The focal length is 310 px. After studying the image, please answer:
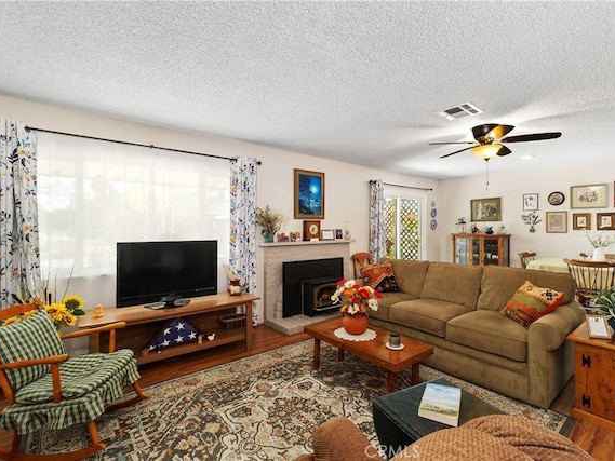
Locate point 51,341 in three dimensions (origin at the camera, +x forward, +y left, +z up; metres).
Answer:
(2.25, 1.80, -0.78)

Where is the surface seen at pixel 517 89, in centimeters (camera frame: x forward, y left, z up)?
(248, -171, 115)

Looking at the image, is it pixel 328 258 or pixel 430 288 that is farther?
pixel 328 258

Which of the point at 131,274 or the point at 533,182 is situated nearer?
the point at 131,274

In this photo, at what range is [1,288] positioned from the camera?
2721 millimetres

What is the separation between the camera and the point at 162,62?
2169mm

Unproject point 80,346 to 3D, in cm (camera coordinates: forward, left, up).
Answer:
(314, 223, -114)

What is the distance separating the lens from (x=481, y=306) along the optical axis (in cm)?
322

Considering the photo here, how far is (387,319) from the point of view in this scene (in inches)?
136

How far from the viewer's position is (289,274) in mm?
4514

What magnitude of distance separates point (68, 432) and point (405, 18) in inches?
130

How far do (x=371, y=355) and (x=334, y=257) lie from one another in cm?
276

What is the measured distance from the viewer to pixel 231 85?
2.52m

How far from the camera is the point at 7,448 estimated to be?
1.98 m

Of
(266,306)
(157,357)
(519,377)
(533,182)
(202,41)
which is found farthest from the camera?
(533,182)

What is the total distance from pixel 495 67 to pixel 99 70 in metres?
2.83

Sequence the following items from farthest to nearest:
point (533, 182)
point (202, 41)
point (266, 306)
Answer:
point (533, 182)
point (266, 306)
point (202, 41)

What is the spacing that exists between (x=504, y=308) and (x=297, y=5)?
3.06 m

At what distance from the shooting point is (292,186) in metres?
4.72

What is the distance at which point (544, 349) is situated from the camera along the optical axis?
224 centimetres

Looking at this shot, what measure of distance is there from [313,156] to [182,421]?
3841mm

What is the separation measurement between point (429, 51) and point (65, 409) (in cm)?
310
